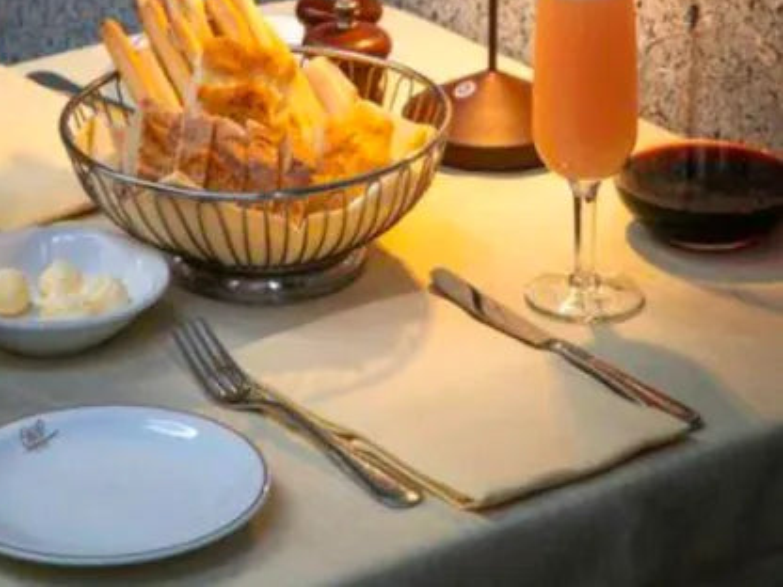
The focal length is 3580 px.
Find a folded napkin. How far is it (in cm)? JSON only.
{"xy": [456, 397], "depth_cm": 171.8}
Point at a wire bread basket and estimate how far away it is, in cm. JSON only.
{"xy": [268, 221], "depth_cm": 178.5}
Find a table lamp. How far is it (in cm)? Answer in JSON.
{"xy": [494, 89], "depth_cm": 205.2}
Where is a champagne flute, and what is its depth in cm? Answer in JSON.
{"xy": [586, 119], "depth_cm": 179.3}
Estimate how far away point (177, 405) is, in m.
1.726
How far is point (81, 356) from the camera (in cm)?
177.3
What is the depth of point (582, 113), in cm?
179.2
